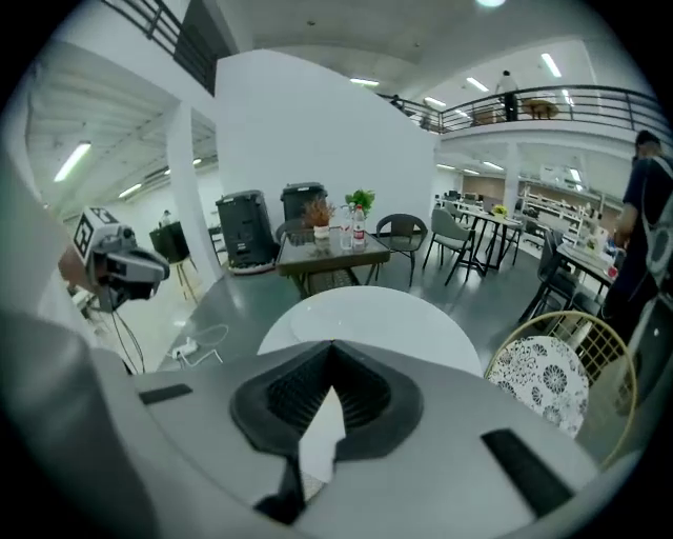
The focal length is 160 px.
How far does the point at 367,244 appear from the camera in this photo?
3.096ft

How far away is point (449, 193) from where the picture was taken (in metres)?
4.493

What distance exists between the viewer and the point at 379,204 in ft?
8.925

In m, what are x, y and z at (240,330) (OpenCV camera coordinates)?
(-0.796, 0.562, 1.174)

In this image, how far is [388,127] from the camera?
219.4cm

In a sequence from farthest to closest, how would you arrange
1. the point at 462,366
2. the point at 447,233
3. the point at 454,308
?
the point at 447,233, the point at 454,308, the point at 462,366

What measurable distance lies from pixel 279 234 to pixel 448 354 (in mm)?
1631

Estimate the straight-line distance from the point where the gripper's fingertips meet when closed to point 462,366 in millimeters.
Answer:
357

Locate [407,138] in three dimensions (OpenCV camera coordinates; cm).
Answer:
(135.7, -231.9, 232.5)

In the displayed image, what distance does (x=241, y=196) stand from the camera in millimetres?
1691

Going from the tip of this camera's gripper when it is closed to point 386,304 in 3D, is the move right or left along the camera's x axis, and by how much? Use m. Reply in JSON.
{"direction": "right", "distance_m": 0.165}

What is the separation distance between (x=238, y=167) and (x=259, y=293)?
1975 mm

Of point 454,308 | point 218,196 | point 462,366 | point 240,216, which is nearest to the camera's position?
point 462,366

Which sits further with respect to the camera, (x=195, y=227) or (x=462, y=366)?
(x=195, y=227)

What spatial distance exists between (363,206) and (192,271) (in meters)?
2.669

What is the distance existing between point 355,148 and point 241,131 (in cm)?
185.7

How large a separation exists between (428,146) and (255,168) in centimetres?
324.4

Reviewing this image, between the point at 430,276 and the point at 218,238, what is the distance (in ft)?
12.489

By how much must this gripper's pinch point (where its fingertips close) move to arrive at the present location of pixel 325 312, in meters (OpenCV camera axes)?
(-0.018, 0.084, 0.332)

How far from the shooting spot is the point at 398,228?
5.958 feet

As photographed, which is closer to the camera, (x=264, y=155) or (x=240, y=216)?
(x=240, y=216)

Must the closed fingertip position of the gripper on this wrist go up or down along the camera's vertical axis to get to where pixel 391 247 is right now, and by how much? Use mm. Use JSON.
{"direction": "up", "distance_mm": 224}

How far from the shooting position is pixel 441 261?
6.432 feet

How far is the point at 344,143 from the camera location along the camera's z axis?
2.197m

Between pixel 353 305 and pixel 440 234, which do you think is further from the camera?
pixel 440 234

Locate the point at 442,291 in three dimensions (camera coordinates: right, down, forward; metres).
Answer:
(1.159, 0.293, 1.496)

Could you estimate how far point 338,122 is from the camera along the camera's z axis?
6.687ft
